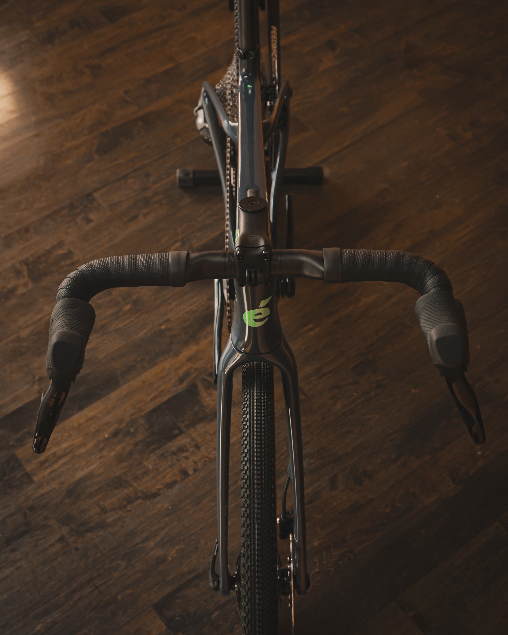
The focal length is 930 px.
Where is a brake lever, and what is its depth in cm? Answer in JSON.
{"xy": [49, 414], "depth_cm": 101.7}
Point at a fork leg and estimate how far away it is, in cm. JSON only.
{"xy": [223, 454], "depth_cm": 123.6}
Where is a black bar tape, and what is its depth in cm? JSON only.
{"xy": [125, 274], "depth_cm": 108.9}
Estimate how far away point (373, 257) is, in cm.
107.8
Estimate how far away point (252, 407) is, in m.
1.242
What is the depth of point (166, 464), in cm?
160.9
